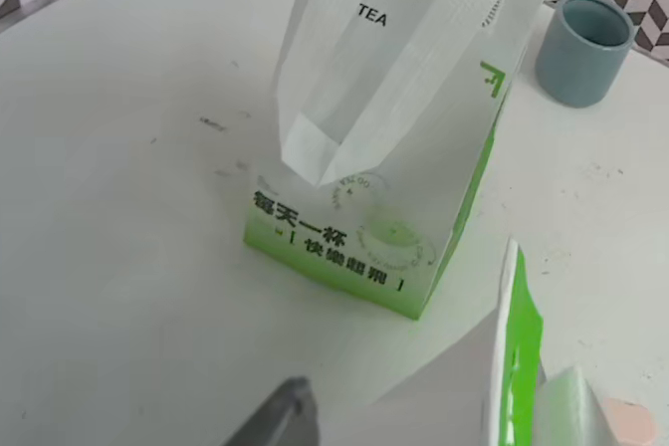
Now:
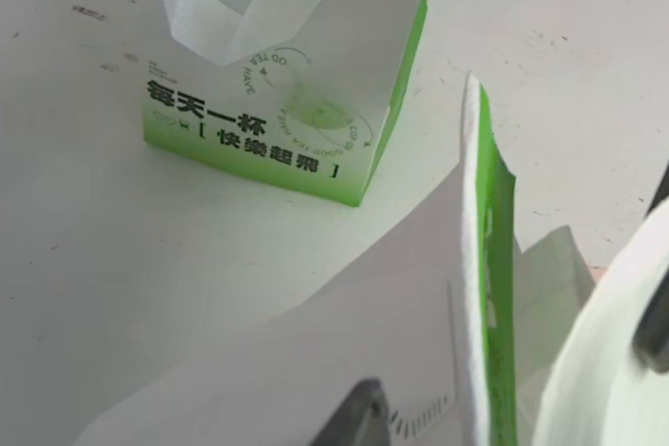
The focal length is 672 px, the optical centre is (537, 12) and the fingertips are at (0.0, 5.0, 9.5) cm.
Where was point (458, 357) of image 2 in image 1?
out of view
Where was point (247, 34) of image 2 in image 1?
[341, 161]
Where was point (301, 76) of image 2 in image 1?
[380, 198]
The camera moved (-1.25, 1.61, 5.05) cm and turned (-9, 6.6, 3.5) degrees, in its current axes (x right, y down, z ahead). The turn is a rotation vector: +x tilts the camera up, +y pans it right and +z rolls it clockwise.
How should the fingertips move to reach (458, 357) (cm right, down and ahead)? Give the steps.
In image 1: out of view, so can't triangulate
Estimated depth ~ 11.6 cm
Right of the camera ~ -1.4 cm
Down from the camera ~ 5.6 cm
From the fingertips = (right, down, depth) - fingertips = (-1.4, 5.6, 11.6) - (0.0, 5.0, 9.5) = (-1.4, 0.6, 2.1) cm
Would the fingertips close on that exact spot? no
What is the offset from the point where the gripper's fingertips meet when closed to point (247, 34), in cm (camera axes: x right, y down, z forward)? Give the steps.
In image 1: (341, 161)
Lens distortion: small, but non-square pixels can throw off triangulation
Estimated depth ~ 28.6 cm
Right of the camera ~ -12.5 cm
Down from the camera ~ 0.9 cm
From the fingertips = (right, down, depth) - fingertips = (-12.5, 0.9, 28.6) - (0.0, 5.0, 9.5) = (-12.5, -4.1, 19.1) cm
Would the fingertips close on that exact spot? no
